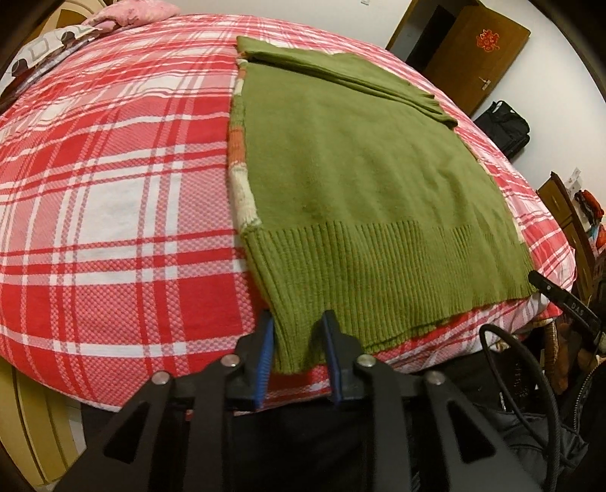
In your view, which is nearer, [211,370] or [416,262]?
[211,370]

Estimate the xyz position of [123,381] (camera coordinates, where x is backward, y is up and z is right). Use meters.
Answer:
(-0.083, -0.065, -0.091)

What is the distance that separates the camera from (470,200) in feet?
0.668

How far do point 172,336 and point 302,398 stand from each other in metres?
0.090

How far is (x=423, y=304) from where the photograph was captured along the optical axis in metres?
0.144

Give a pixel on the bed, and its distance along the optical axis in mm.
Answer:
(113, 189), 108 mm

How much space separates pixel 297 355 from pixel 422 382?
0.065 m

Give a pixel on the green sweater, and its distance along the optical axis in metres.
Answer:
(341, 181), 0.153 metres

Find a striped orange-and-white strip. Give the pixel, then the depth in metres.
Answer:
(238,166), 0.133 metres

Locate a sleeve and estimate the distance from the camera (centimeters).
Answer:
(341,72), 27.0 centimeters

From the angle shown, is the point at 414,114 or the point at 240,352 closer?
the point at 240,352

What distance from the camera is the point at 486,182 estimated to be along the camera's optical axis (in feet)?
0.827

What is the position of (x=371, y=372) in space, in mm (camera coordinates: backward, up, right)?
(-70, -40, 26)

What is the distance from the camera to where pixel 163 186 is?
0.119 metres

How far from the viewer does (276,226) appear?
5.00 inches

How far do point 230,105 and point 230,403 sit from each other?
0.674 ft

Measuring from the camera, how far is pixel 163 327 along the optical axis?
3.93 inches

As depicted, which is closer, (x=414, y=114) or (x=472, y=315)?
(x=472, y=315)

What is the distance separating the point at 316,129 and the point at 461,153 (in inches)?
10.71

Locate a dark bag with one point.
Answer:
(503,125)

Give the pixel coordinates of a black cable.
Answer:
(530, 371)

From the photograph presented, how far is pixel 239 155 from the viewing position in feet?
0.447

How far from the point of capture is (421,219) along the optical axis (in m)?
0.166
